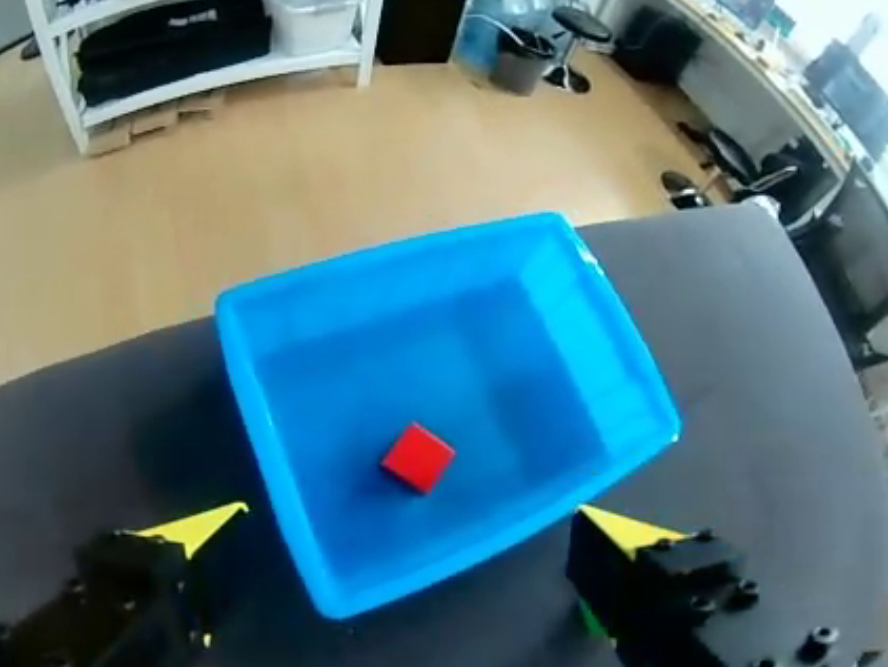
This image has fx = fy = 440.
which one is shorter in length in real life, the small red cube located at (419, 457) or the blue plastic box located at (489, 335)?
The small red cube
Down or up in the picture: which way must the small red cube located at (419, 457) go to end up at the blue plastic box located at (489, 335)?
Up
